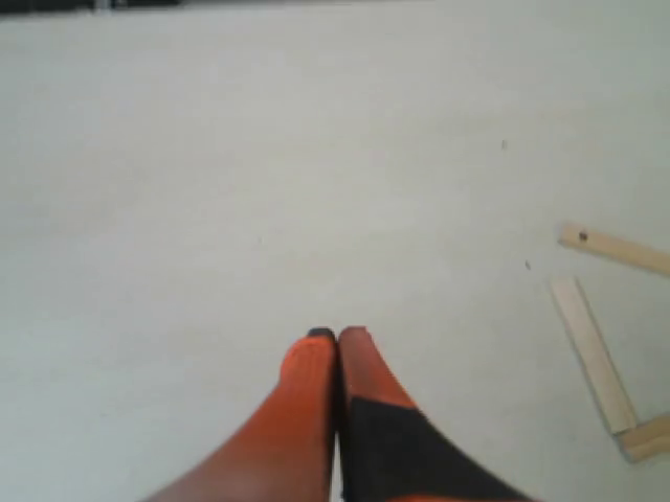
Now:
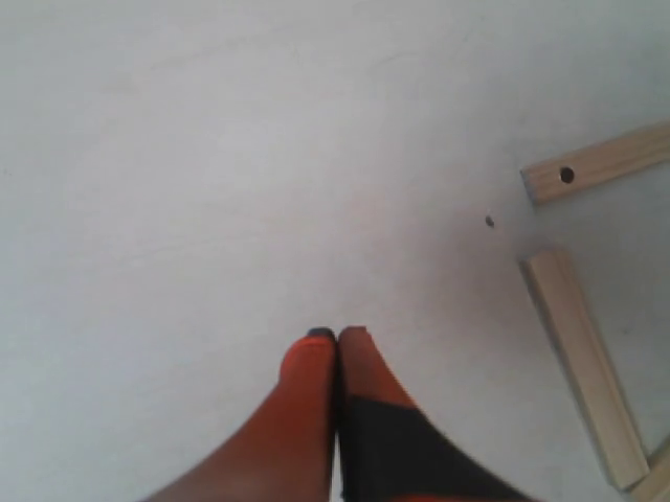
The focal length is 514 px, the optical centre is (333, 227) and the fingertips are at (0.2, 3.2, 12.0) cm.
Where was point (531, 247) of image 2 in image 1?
[556, 275]
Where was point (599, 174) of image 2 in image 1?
[606, 249]
